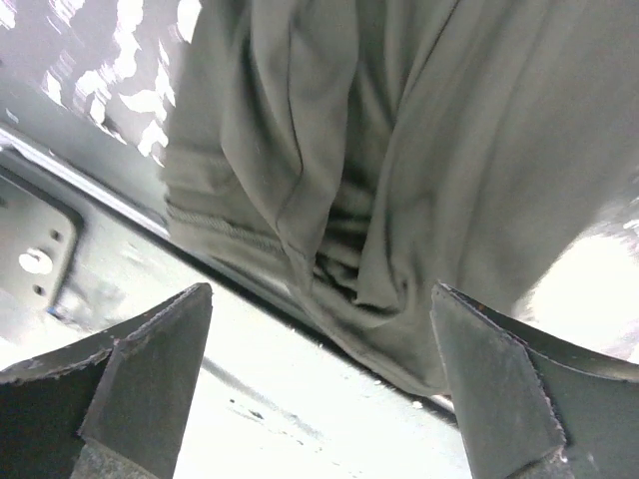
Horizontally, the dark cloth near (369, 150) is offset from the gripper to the right.
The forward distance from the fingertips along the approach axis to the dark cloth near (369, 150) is 7.3 cm.
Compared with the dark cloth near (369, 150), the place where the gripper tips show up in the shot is lower.
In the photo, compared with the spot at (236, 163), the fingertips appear lower.
